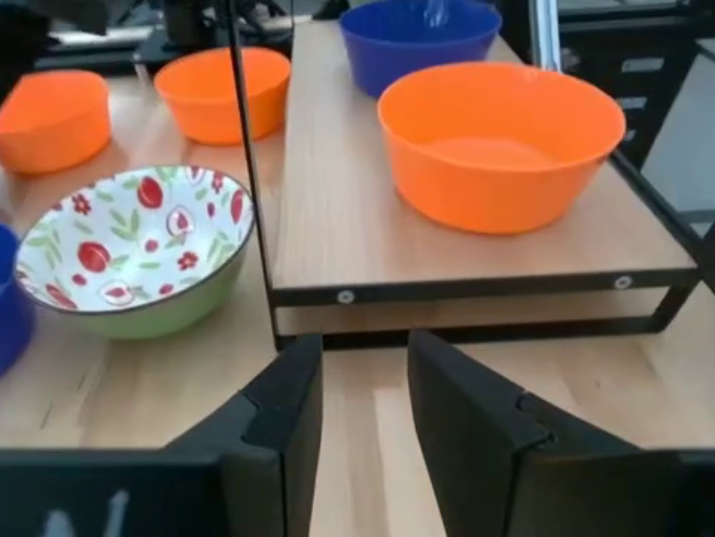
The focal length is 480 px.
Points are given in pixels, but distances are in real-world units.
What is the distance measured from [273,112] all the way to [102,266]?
207 millimetres

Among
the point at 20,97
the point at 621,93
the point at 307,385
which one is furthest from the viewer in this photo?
the point at 621,93

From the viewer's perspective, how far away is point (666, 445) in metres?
0.216

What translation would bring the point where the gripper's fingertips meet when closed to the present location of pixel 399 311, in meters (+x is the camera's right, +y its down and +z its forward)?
(0.020, 0.003, 0.154)

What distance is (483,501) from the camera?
0.229 feet

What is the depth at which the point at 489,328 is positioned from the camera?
0.263 m

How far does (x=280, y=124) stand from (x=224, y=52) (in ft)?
0.332

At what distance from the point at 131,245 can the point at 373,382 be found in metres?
0.168

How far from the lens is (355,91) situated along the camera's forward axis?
38.4 centimetres

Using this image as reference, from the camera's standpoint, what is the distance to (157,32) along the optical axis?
22.37 inches

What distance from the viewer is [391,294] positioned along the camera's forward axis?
22.6 centimetres

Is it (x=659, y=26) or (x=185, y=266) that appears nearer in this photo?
(x=185, y=266)

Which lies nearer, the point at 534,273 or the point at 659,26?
the point at 534,273

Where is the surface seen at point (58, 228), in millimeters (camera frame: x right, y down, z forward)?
(-164, -22, 254)

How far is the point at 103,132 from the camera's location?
40.2cm

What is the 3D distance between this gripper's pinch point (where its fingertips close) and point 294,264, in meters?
0.130

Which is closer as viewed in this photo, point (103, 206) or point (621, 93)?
point (103, 206)

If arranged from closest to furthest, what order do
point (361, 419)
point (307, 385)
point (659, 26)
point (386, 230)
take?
point (307, 385) → point (361, 419) → point (386, 230) → point (659, 26)

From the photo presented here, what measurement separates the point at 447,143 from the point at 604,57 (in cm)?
38.8

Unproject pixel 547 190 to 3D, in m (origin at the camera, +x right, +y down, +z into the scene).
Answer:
(0.084, -0.035, 0.221)

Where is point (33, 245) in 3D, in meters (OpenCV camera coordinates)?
(-0.168, -0.012, 0.237)

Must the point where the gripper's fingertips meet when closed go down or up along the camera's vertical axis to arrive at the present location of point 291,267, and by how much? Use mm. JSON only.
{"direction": "up", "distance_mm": 21}

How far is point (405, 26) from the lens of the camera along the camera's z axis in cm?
40.6

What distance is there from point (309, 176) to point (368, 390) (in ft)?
0.435

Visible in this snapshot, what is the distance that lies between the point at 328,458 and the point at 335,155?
0.605 ft

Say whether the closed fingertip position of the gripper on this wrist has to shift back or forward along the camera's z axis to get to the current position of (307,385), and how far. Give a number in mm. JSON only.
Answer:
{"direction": "back", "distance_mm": 33}

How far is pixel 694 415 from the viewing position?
22.6 cm
